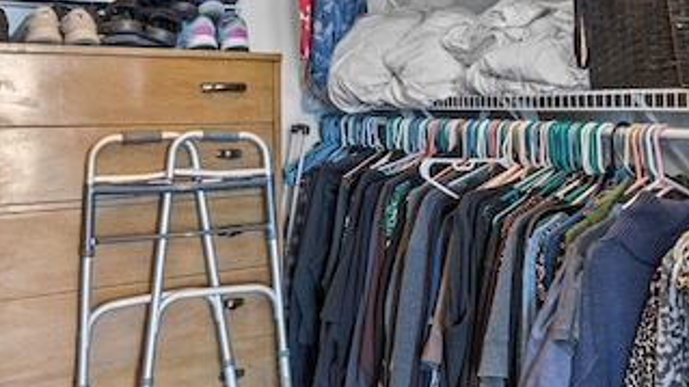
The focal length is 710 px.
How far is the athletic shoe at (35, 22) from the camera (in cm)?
195.2
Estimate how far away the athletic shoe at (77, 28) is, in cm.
197.5
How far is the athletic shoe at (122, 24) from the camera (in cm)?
202.7
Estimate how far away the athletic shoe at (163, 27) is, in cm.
211.5
